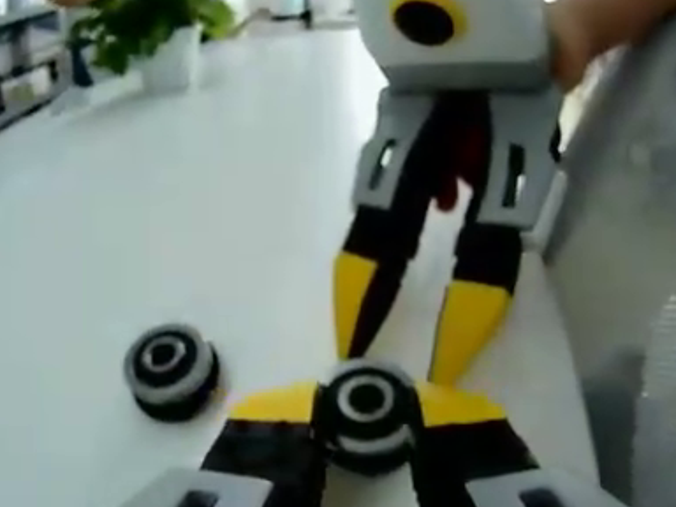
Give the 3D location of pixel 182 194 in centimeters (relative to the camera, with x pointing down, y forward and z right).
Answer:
(-4.8, 30.1, -13.5)

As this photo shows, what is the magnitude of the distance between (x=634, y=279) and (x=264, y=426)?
199 millimetres

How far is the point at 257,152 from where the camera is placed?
365 mm

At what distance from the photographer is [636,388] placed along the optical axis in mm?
131

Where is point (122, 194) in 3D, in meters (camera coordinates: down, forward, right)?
(-0.050, 0.311, -0.205)

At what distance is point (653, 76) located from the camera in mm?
155

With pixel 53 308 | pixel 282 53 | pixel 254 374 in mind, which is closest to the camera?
pixel 254 374

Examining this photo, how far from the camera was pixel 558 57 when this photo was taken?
5.61 inches

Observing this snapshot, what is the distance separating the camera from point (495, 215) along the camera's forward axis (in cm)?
12.6

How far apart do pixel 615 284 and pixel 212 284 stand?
235 millimetres

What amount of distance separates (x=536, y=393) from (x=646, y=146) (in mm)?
164

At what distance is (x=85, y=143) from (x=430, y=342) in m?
0.558

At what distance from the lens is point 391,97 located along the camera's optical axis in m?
0.163

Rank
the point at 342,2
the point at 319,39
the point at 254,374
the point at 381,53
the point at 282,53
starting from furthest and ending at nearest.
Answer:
the point at 342,2, the point at 319,39, the point at 282,53, the point at 254,374, the point at 381,53

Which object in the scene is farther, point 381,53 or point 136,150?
point 136,150

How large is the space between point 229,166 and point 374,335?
0.247m

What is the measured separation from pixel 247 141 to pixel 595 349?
375 millimetres

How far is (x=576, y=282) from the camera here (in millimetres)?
206

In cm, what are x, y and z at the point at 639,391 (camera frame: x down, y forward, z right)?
(7.3, 12.9, 14.2)

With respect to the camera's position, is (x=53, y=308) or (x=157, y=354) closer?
(x=157, y=354)

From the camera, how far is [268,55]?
976mm

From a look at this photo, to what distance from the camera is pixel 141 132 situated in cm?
46.2

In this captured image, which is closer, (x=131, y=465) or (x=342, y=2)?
(x=131, y=465)
